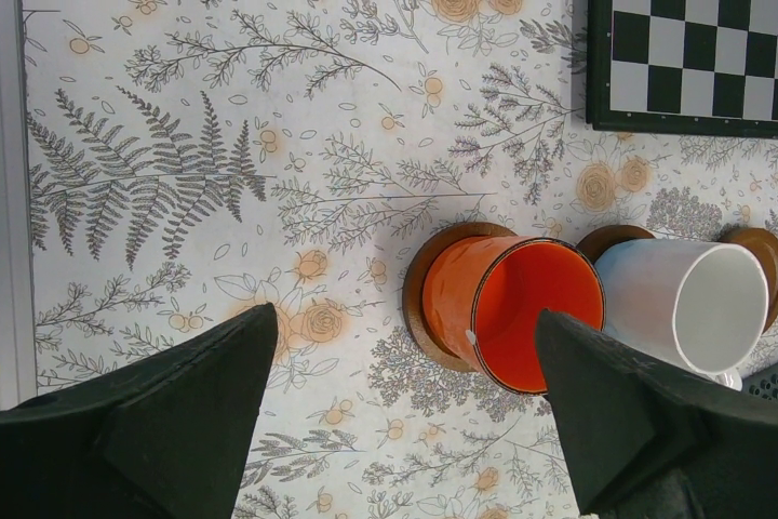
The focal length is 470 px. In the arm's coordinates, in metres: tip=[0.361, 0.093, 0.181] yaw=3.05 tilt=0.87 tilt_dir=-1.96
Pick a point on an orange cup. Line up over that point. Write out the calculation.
Orange cup: pixel (517, 314)
Going straight down, the gripper lands at: (325, 278)
Offset right in the picture ≈ 0.135 m
Offset up in the picture ≈ -0.027 m
Picture right, in the arm's axes = (cos(yaw), sin(yaw)) = (cos(3.05), sin(3.05)) = (-0.996, 0.091)
Picture up, in the arm's axes = (-sin(yaw), cos(yaw)) = (-0.091, -0.996)
Move = offset right × picture right + offset up × picture up = 0.135 × (-0.996, 0.091) + (-0.027) × (-0.091, -0.996) = (-0.132, 0.039) m
Goal = tip + move = (0.361, 0.093) + (-0.132, 0.039) = (0.229, 0.132) m
Distance to move = √((-0.132)² + 0.039²) = 0.138 m
Lined up already (within 0.02 m)? 0.138 ≥ 0.02, so no
